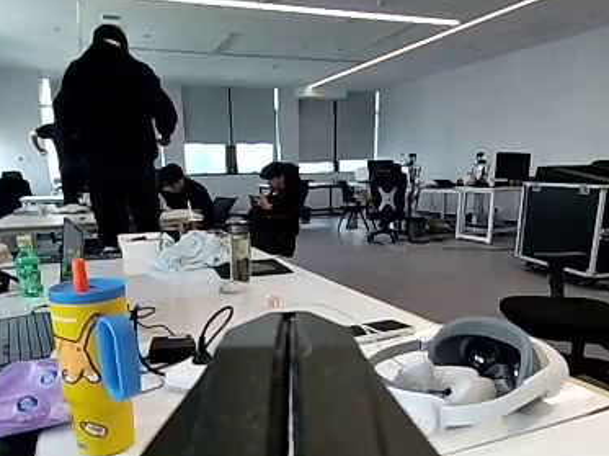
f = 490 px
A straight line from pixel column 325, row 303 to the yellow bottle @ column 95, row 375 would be 71 cm long.
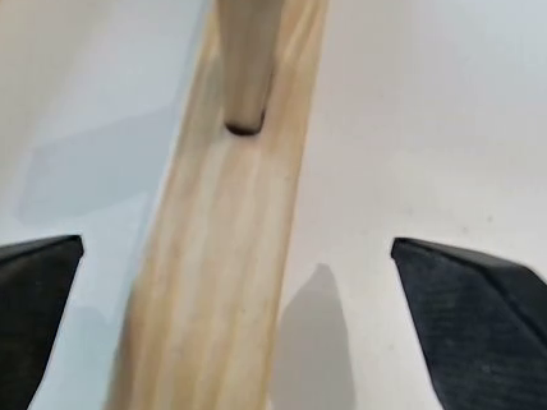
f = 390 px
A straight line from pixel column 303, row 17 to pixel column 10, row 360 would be 13 cm long.
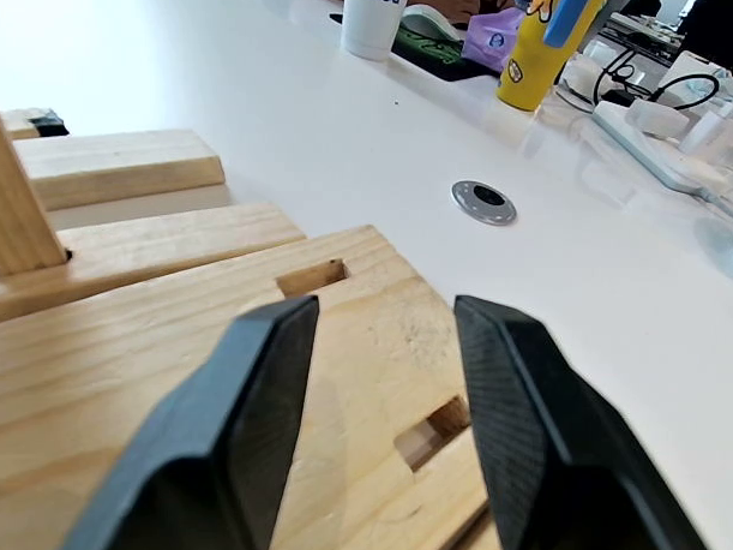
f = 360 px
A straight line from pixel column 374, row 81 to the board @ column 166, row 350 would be 41 cm long.
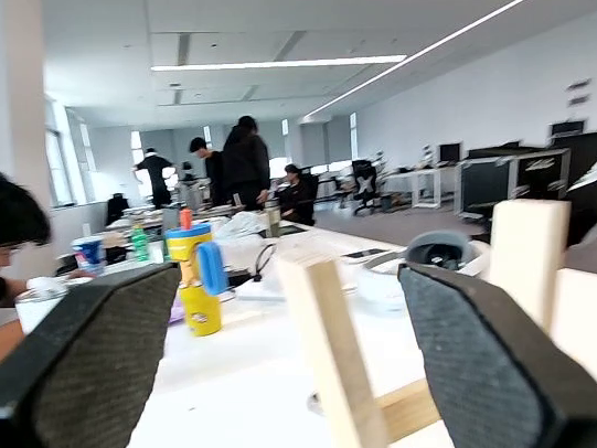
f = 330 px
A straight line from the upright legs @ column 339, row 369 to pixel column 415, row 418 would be 7 cm long.
